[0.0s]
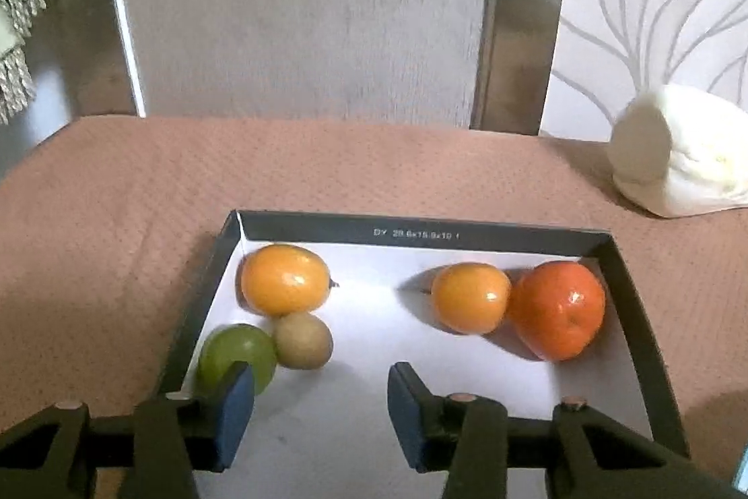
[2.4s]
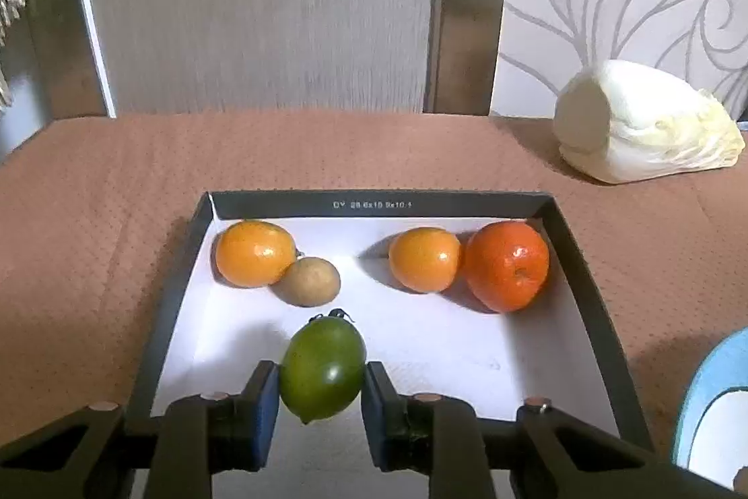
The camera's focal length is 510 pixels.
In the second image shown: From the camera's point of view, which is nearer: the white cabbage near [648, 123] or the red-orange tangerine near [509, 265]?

The red-orange tangerine

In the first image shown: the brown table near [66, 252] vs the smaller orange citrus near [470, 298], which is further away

The brown table

